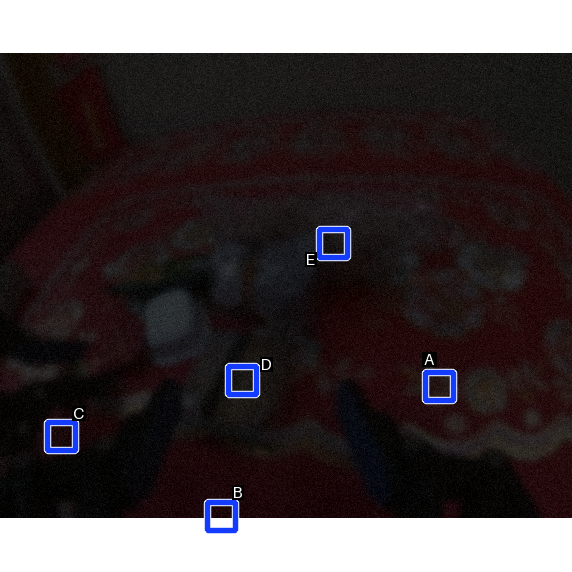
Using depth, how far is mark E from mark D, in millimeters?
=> 84
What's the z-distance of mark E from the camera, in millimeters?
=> 158
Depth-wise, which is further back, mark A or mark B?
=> mark A
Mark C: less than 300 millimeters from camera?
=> yes
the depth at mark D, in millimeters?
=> 136
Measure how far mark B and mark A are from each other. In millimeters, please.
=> 128
